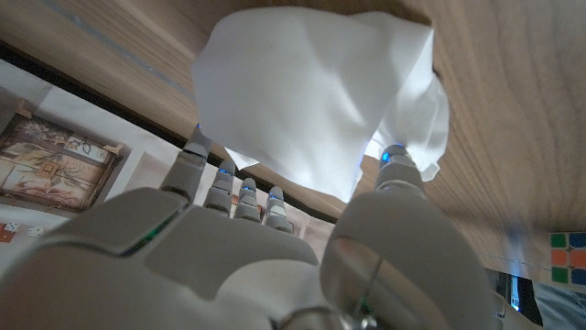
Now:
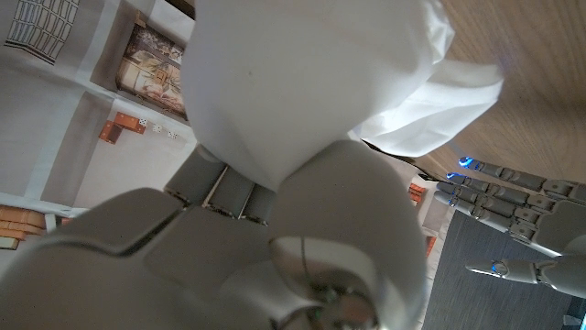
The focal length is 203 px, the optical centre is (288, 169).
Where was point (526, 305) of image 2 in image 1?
out of view
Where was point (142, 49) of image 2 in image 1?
[22, 142]
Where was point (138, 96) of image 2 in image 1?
[8, 196]
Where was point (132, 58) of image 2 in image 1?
[4, 152]
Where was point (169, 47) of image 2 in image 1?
[66, 136]
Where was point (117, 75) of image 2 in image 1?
out of view
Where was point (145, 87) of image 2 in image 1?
[21, 184]
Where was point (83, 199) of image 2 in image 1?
out of view
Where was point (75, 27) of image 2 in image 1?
out of view
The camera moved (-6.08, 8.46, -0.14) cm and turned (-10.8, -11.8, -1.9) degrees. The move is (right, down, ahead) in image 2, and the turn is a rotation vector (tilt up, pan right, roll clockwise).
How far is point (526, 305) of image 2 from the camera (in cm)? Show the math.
Same point in image 1: out of view, so can't triangulate
Depth by eye: about 142.4 cm
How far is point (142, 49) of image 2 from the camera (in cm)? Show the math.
Same point in image 1: (22, 142)
Lens distortion: small, but non-square pixels can throw off triangulation
Depth by eye: about 36.2 cm
